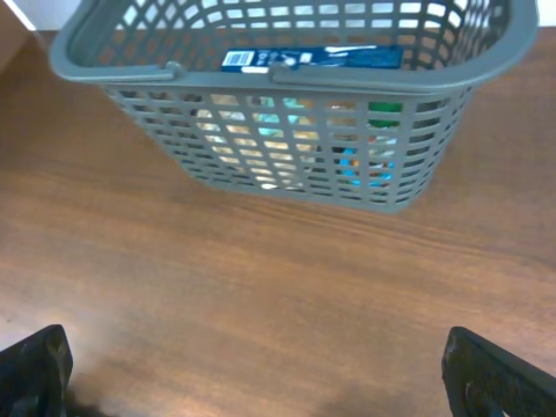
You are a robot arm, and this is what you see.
How far into the scene is the point at (506, 153), counting from the camera? I need it in millimetres. Tell me briefly.
Roughly 528 millimeters.

Is the point at (60, 23) out past 510 millimeters from the camera?
Yes

Checking: how far is the point at (312, 148) from the point at (145, 269)? I need it in millimetres. Tell me briefly.
~319 millimeters

the point at (326, 299) further from lens than the point at (145, 269)
No

In this picture, how far from the camera is the point at (188, 298)? I need it in millimetres. Tell me briefly.
About 517 millimeters.

how far away is the point at (326, 299) from the point at (506, 153)
I need it in millimetres. Answer in a sentence.
That's roughly 319 millimeters.

What distance is the point at (312, 148) from the camera at? I need it in millimetres. Tell me briefly.
401 millimeters from the camera.

